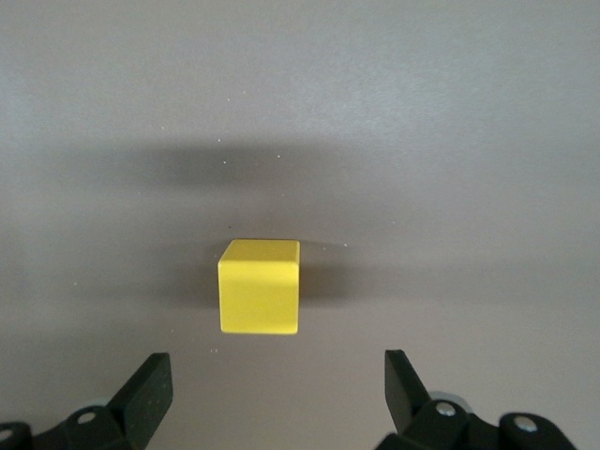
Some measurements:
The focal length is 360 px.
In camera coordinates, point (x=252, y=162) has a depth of 25.3 centimetres.
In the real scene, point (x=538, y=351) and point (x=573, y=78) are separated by 20.4 centimetres, point to point.
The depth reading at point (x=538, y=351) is 28.7 centimetres.
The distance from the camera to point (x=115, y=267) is 27.4 centimetres.
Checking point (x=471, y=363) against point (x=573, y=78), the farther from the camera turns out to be point (x=471, y=363).
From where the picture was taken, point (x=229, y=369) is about 29.5 centimetres away.
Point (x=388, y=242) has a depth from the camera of 26.6 centimetres.
